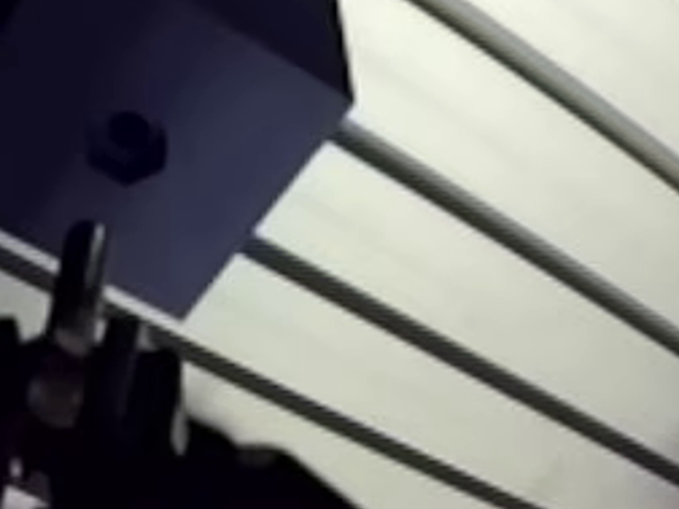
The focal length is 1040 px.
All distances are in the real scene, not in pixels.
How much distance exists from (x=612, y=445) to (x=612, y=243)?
0.343ft

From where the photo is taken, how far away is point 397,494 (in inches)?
16.02

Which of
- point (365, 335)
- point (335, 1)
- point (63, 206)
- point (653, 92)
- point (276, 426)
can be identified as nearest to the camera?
point (63, 206)

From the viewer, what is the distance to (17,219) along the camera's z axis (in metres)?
0.24

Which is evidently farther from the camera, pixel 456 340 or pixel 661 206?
pixel 456 340

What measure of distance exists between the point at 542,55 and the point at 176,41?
0.436ft

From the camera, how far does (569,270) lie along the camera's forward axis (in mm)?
353

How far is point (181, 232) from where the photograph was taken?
9.53 inches

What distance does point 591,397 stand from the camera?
1.247ft

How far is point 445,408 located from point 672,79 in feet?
0.48

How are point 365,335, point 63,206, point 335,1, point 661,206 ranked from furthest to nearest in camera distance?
point 365,335, point 661,206, point 335,1, point 63,206

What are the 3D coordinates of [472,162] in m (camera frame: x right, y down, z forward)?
(0.041, -0.028, 0.317)

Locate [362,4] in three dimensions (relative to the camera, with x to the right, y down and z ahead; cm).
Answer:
(0.7, -7.0, 28.5)

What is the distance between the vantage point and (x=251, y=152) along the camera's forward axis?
0.757 ft

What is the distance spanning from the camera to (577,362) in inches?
14.52

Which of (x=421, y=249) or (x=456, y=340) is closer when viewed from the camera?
(x=421, y=249)

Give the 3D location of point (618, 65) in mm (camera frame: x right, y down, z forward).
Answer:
(84, -56, 300)

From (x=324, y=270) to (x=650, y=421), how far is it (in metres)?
0.15

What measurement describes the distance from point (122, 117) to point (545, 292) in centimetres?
17.3

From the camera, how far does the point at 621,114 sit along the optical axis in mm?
310

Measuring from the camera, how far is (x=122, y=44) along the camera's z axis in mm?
213

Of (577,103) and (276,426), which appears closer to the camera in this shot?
(577,103)

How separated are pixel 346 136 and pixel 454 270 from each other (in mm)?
60
